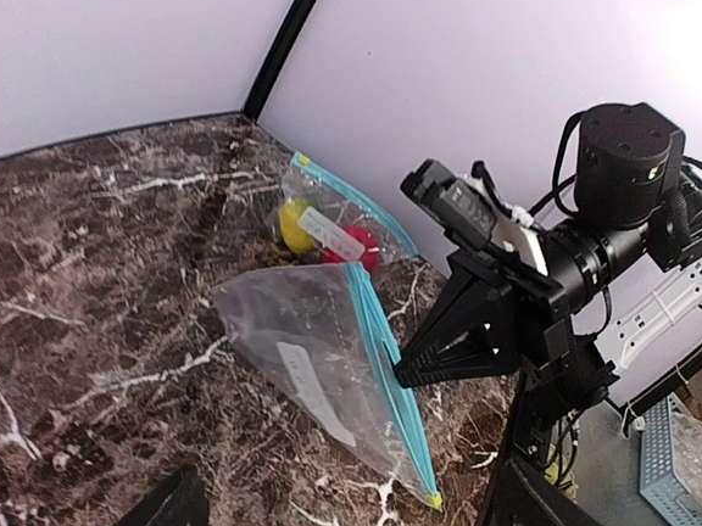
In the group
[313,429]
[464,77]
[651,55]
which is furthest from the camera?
[464,77]

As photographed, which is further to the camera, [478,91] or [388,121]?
[388,121]

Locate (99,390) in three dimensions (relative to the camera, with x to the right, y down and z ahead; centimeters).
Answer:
(-21.1, 10.7, 29.6)

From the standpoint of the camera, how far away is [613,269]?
244 mm

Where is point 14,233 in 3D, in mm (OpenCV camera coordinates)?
(-356, -32, 342)

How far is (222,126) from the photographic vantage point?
2.349ft

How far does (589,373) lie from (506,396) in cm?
13.6

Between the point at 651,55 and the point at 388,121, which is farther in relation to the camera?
the point at 388,121

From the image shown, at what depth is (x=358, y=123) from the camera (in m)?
0.775

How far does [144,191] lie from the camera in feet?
1.613

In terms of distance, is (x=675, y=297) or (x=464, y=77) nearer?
(x=675, y=297)

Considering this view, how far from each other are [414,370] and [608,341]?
0.365 meters

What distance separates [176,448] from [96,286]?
18.1cm

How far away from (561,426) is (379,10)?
30.12 inches

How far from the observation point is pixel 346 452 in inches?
14.88

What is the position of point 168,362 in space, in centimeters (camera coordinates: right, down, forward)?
(-16.7, 9.1, 35.3)

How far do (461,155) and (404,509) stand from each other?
22.48 inches

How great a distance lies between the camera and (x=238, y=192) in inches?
23.35

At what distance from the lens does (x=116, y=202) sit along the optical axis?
45.3cm

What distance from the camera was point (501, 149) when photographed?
26.24 inches

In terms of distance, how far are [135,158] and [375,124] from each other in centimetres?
43.7

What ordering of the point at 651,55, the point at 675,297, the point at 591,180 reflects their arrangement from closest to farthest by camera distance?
1. the point at 591,180
2. the point at 675,297
3. the point at 651,55

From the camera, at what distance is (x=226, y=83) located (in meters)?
0.744
